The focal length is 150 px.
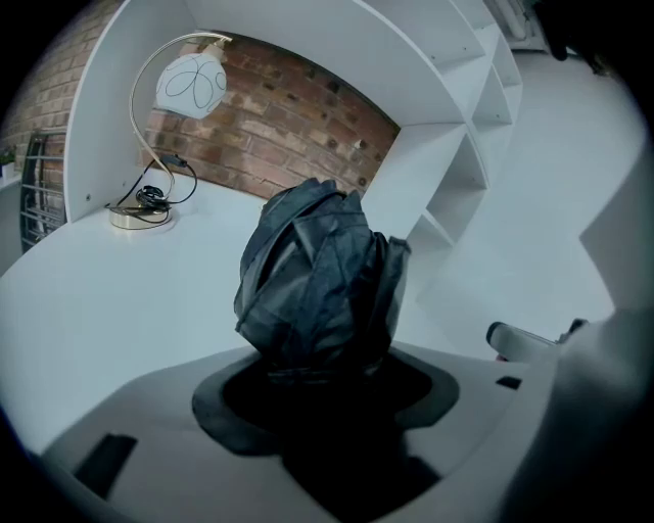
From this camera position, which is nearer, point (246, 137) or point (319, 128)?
point (246, 137)

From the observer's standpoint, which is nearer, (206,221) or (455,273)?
(206,221)

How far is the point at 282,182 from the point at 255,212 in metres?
0.15

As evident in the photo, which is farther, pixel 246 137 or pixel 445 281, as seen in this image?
pixel 445 281

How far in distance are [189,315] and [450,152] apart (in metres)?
0.58

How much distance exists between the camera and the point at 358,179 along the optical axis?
0.55 m

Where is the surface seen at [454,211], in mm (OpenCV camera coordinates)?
(467, -185, 459)

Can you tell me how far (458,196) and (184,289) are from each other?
31.63 inches

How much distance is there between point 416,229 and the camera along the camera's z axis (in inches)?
23.30

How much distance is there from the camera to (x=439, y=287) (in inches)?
18.56

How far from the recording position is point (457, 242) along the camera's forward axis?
44.1cm

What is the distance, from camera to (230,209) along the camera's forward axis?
1.221ft

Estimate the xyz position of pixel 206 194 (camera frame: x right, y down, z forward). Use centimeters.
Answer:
(-32.1, -18.1, 33.3)

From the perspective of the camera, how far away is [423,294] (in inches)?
20.34

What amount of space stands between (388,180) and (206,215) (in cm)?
52.2

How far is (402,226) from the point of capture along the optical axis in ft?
1.14

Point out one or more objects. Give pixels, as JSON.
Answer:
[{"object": "lamp", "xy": [189, 83]}, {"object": "umbrella", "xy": [319, 271]}]

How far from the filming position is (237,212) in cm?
38.3
